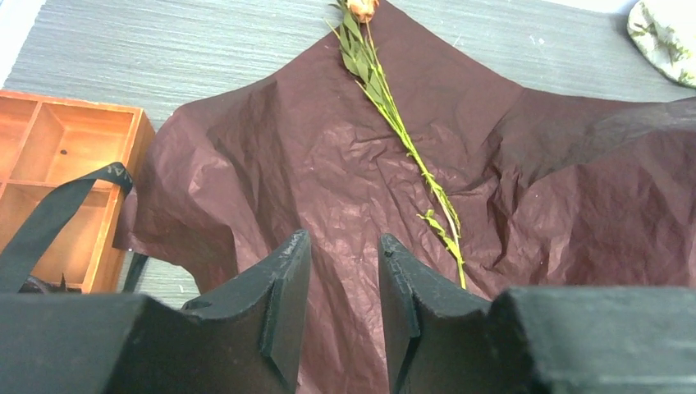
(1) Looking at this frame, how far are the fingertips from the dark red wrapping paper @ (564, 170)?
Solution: 308 mm in a straight line.
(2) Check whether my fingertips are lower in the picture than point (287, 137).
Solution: Yes.
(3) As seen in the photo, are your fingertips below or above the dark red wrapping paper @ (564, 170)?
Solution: In the photo, the fingertips are below the dark red wrapping paper @ (564, 170).
